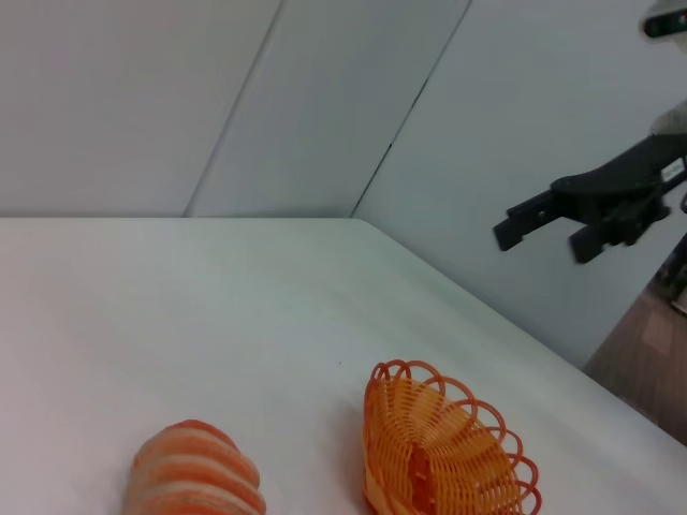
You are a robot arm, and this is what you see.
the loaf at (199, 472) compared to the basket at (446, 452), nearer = loaf
